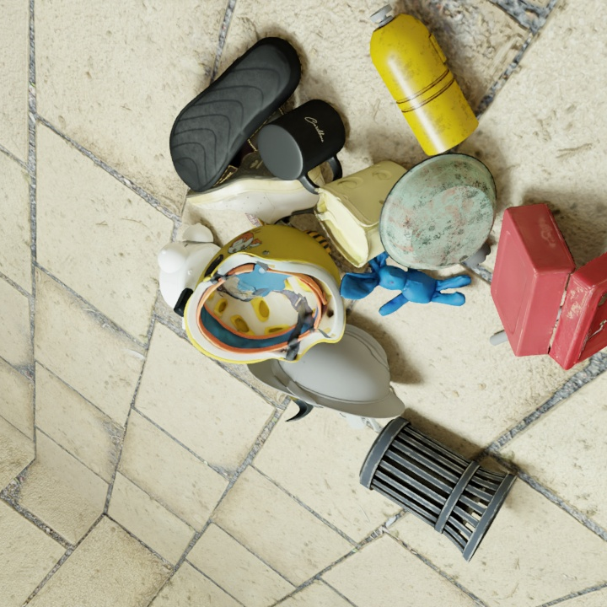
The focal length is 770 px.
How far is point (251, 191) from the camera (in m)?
1.096
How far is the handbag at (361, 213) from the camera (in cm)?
98.5
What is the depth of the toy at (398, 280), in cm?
108.7
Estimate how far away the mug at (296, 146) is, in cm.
100.5
